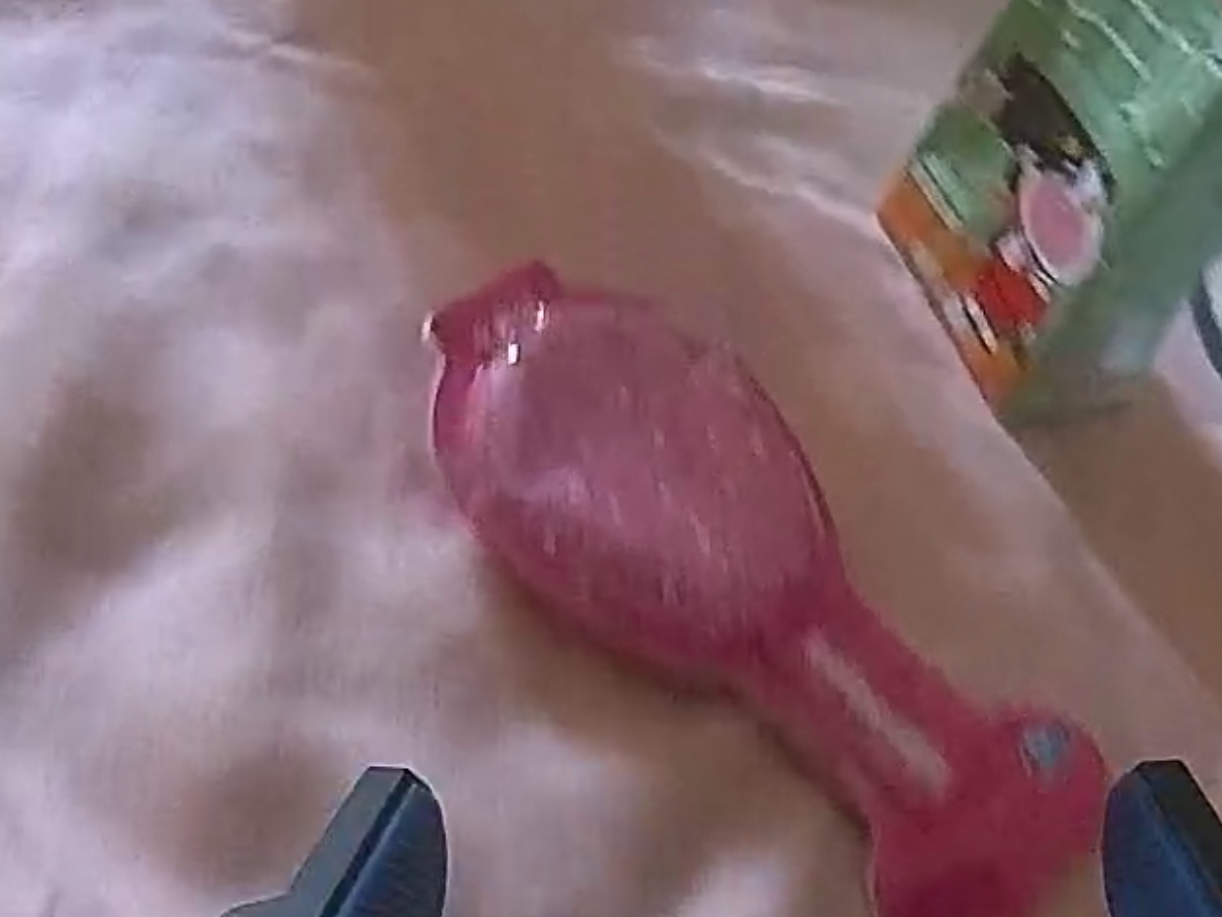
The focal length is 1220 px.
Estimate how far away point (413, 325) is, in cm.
16.0
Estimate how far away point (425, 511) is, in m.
0.146
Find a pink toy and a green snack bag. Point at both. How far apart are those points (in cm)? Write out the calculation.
Pink toy: pixel (614, 452), depth ≈ 14.7 cm
Green snack bag: pixel (1189, 47), depth ≈ 14.6 cm
Gap in the image plane ≈ 9.1 cm
Depth gap = 14.7 - 14.6 = 0.1 cm
Distance = √(gap in the image plane² + depth gap²) = √(9.1² + 0.1²) = 9.1 cm
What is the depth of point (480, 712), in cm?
13.4
